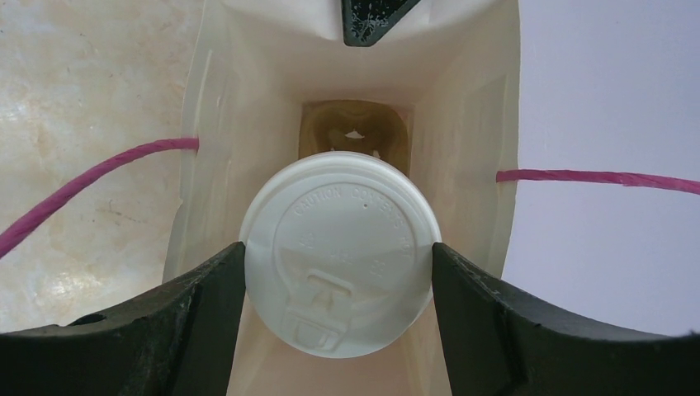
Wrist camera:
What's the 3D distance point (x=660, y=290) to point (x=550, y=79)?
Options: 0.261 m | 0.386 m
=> 0.386 m
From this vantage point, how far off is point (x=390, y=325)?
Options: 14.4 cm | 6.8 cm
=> 14.4 cm
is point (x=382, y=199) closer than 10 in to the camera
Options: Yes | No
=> Yes
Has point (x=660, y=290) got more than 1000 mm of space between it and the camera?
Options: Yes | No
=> No
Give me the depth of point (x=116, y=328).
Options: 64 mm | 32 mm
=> 64 mm
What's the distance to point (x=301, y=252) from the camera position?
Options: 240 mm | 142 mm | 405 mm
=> 142 mm
